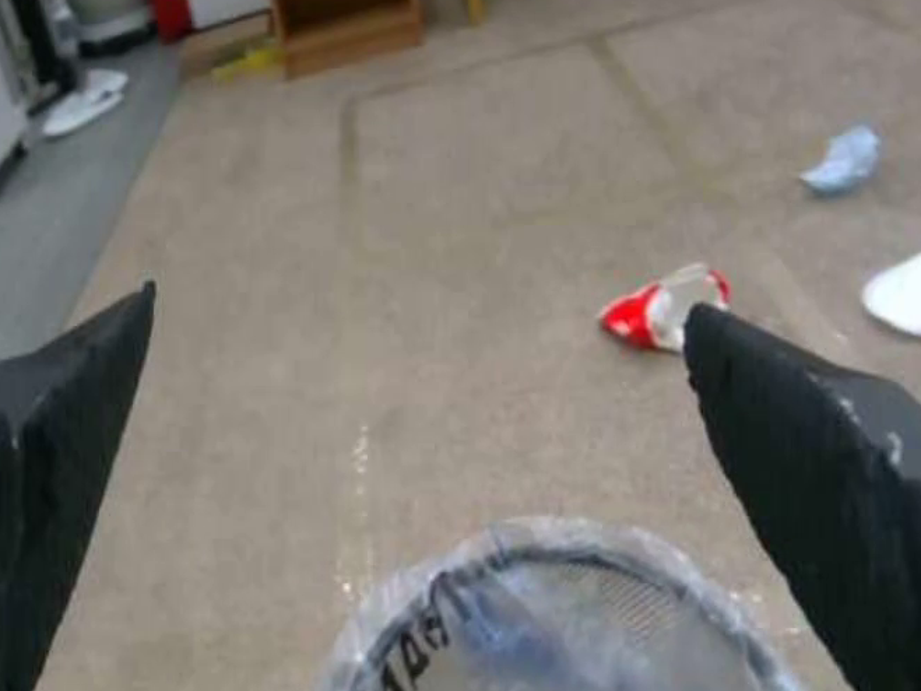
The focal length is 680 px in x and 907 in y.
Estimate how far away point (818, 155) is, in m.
1.144
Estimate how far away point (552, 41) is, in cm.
174.6
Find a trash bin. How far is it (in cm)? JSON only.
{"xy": [565, 642], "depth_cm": 39.2}
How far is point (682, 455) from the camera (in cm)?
78.6
